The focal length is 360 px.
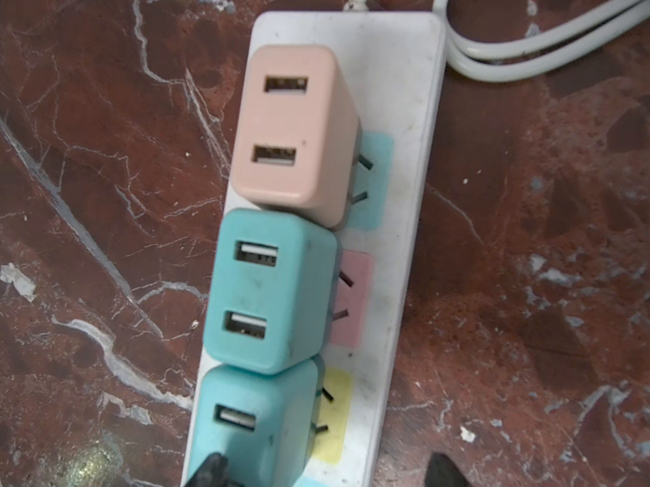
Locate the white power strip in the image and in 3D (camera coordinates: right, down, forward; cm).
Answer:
[403, 73], at (2.9, -5.8, 13.5)

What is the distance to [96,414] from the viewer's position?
19.7cm

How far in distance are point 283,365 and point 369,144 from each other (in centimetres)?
8.3

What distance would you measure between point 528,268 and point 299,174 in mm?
108

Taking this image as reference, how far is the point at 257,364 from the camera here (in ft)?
0.305

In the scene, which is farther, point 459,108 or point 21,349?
point 21,349

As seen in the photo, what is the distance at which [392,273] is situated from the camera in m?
0.132

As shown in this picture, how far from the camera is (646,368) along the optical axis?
0.440 feet

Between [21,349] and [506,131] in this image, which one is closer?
[506,131]

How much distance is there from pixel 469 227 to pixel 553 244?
0.107 ft

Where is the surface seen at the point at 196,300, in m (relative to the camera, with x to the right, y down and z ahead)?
(-0.068, 0.028, 0.186)

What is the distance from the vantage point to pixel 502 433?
0.145 meters

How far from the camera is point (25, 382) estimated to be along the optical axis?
21.2 cm

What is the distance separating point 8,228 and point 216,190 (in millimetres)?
147

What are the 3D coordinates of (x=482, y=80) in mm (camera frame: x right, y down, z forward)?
(66, -64, 155)

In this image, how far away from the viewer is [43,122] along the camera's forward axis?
0.222m

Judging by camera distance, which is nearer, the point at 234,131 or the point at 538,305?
the point at 538,305

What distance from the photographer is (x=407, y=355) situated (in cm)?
15.7
